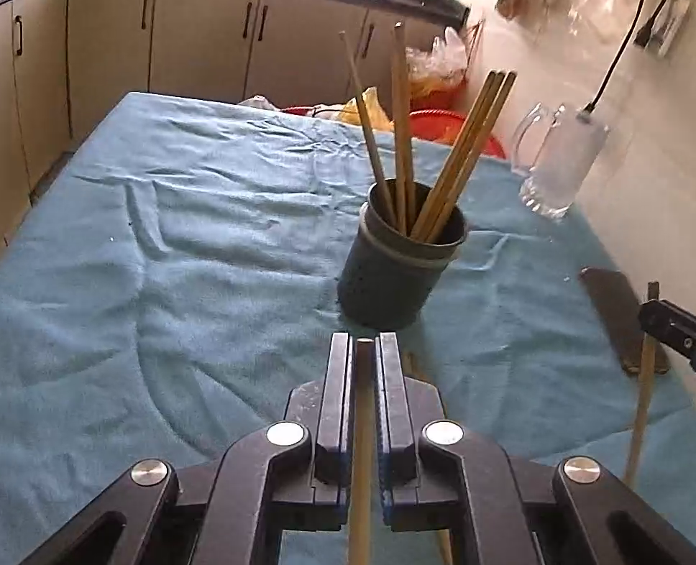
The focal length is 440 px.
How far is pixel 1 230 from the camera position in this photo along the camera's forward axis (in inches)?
43.24

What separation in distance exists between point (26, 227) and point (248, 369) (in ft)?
0.84

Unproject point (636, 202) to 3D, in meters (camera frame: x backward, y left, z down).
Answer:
(-0.631, -0.493, -0.125)

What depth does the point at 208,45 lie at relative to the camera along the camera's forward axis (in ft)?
4.35

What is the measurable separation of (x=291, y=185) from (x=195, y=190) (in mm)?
110

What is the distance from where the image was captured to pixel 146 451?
24.9 centimetres

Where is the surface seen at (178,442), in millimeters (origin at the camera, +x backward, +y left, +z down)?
(-261, 110, 106)

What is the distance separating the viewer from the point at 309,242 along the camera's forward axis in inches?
16.93

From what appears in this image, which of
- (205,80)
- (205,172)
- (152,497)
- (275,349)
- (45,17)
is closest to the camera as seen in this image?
(152,497)

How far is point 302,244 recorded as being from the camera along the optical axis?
42.5cm

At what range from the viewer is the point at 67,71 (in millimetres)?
1300

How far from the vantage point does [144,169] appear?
442 mm

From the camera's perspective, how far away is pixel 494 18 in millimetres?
1117

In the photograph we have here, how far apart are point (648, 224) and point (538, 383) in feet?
1.43

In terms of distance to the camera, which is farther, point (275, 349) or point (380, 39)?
point (380, 39)

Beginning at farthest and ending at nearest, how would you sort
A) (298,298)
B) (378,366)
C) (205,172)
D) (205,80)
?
(205,80) > (205,172) > (298,298) > (378,366)

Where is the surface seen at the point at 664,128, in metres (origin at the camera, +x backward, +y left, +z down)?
(-0.557, -0.521, -0.238)

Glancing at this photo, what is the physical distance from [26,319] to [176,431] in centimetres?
15.2

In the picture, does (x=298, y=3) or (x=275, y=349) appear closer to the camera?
(x=275, y=349)

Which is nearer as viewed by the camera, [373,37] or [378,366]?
[378,366]

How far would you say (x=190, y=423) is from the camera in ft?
0.90

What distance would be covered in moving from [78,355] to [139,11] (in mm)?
1438

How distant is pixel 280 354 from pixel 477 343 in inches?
7.02
